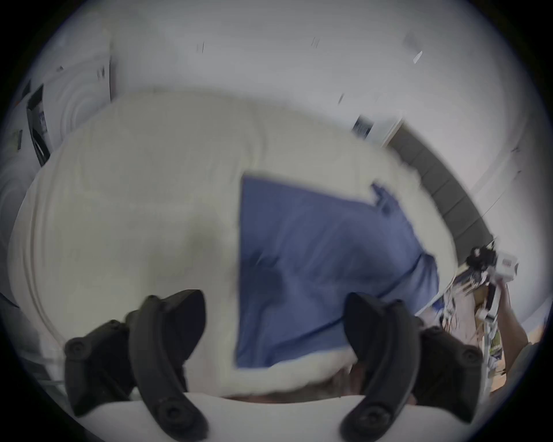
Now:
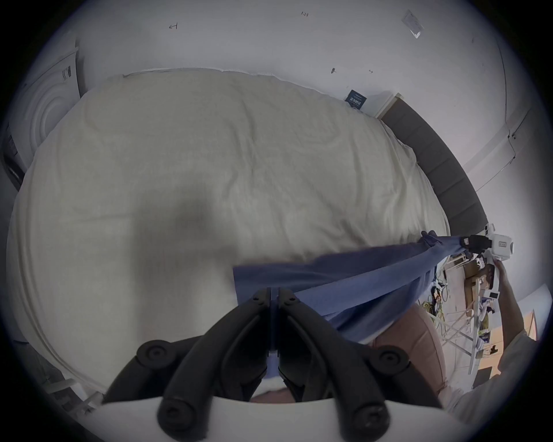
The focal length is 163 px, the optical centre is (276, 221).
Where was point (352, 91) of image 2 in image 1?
[360, 117]
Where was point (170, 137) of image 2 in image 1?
[195, 147]
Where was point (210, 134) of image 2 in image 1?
[228, 149]
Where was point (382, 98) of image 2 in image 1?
[387, 126]
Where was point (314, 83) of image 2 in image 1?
[323, 113]
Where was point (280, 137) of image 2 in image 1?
[287, 156]
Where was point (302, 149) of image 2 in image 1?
[306, 166]
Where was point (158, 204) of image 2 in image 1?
[180, 194]
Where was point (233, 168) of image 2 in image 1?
[244, 175]
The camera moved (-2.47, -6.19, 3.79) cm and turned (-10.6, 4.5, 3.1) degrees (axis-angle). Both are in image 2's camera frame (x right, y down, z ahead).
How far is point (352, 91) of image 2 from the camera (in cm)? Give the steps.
Same point in image 1: (360, 117)
Lens distortion: too large to triangulate
Depth by eye ~ 86.9 cm
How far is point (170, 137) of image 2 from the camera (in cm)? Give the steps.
Same point in image 1: (195, 147)
Lens distortion: too large to triangulate
Depth by eye ~ 25.9 cm
